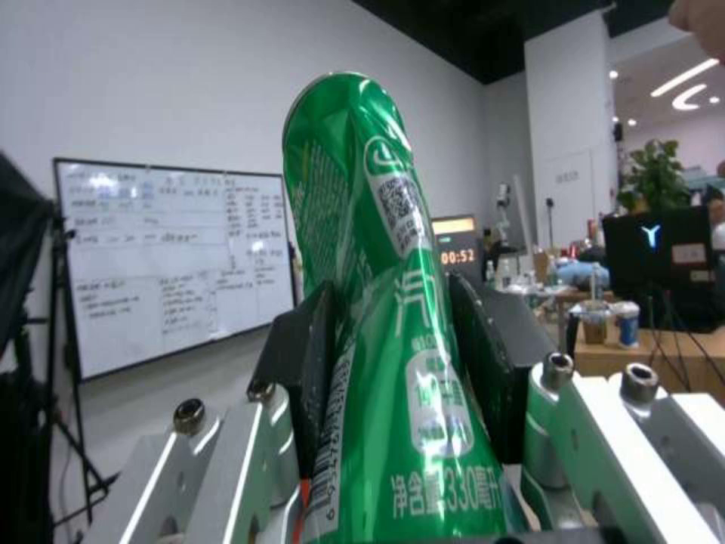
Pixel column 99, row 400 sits 80.9 inches from the camera.
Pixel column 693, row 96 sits 190.5 inches from the camera.
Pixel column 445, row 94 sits 202.1 inches from the camera.
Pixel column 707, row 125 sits 190.0 inches from the camera.
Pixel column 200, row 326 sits 92.8 inches from the camera.
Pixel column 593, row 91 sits 181.3 inches from the camera.
